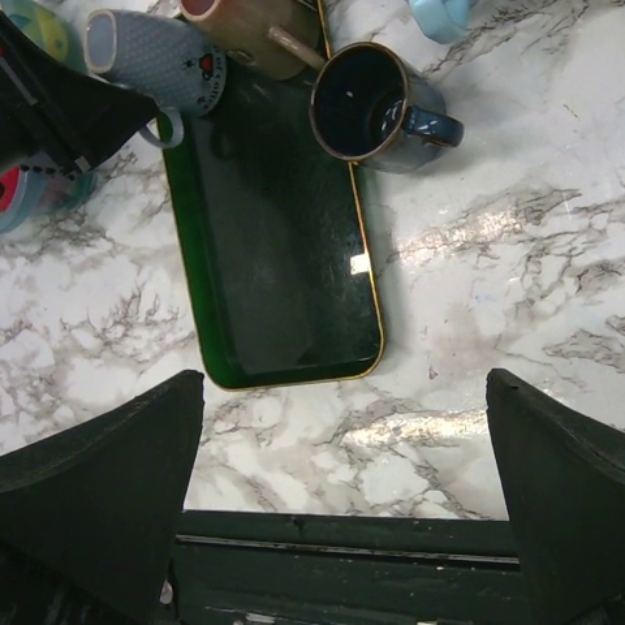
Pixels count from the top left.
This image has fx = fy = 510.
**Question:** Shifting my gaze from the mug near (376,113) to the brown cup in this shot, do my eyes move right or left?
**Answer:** Left

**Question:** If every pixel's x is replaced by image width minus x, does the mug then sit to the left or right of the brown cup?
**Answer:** Left

